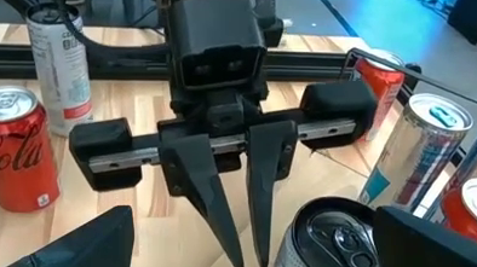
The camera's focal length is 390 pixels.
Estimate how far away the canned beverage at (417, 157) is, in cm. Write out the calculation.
Real size ≈ 4.9 cm
Opposite edges: (388, 142), (441, 169)
Size in pixels = √((441 - 388)² + (169 - 142)²) = 59 px
Depth = focal length · real size / size in pixels = 390 · 4.9 / 59 = 32.4 cm
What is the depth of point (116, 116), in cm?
55.6
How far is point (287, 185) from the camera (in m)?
0.429
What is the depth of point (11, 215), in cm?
40.7
